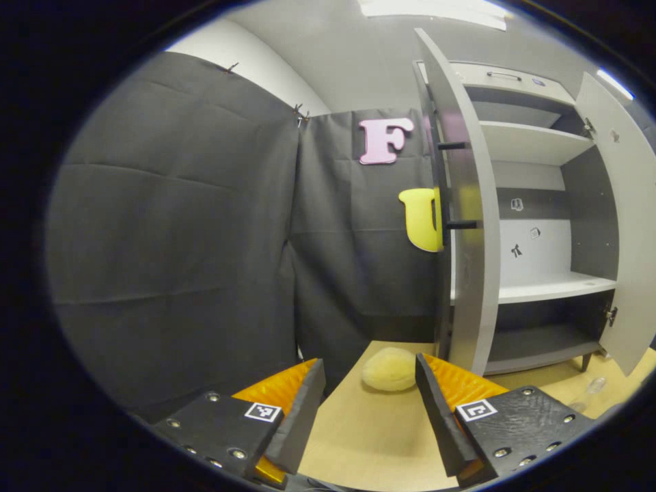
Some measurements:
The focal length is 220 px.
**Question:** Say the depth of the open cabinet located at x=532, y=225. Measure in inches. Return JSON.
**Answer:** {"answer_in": 20.0}

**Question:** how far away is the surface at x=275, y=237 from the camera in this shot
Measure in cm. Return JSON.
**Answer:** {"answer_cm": 109.3}

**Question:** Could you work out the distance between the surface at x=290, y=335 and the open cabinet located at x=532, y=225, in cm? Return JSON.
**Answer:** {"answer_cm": 123.9}

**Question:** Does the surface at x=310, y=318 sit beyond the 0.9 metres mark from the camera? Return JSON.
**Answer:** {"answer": true}

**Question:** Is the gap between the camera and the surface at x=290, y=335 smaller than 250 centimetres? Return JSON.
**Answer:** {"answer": true}

